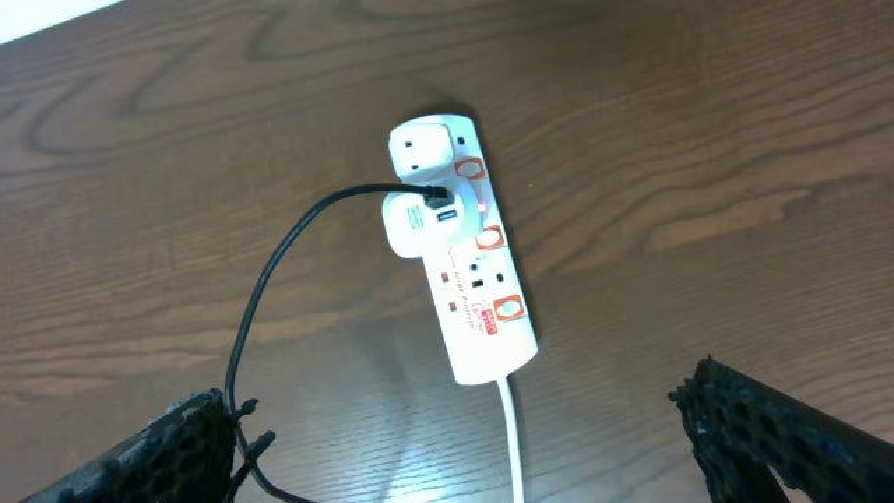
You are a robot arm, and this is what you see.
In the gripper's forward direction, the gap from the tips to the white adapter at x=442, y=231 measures 0.218 metres.
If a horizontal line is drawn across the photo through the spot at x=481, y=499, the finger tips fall above it.
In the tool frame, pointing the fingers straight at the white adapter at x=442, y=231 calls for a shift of 0.002 metres to the left and 0.047 metres down.
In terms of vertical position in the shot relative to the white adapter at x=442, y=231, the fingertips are further down.
